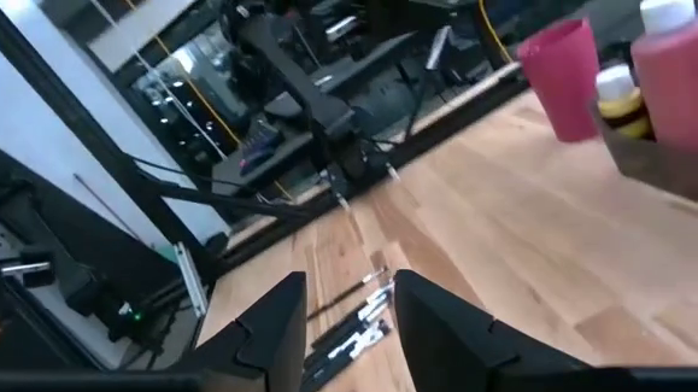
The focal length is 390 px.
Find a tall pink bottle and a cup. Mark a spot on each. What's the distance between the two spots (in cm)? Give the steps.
Tall pink bottle: pixel (664, 52), depth ≈ 27.8 cm
Cup: pixel (557, 53), depth ≈ 43.2 cm
Offset in the image plane ≈ 6.8 cm
Depth offset = 43.2 − 27.8 = 15.4 cm
Total distance = √(offset in the image plane² + depth offset²) = √(6.8² + 15.4²) = 16.8 cm
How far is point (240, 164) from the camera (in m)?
1.292
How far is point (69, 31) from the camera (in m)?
3.371
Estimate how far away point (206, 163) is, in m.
3.862
